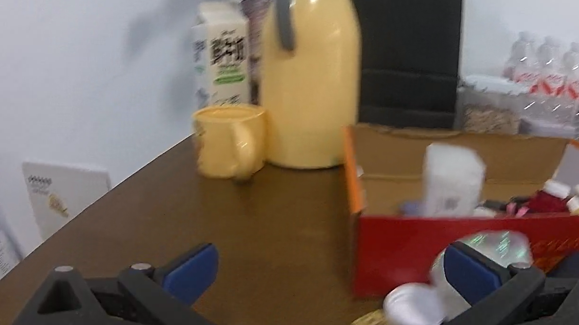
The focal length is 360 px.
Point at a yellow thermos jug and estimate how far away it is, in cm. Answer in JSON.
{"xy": [311, 31], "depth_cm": 42.1}
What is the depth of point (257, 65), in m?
0.56
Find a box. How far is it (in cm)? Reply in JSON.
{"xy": [221, 46], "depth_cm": 51.1}
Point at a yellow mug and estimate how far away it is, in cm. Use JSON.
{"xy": [229, 134], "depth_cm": 41.2}
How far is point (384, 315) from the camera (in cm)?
20.9
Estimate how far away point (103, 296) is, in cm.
7.8
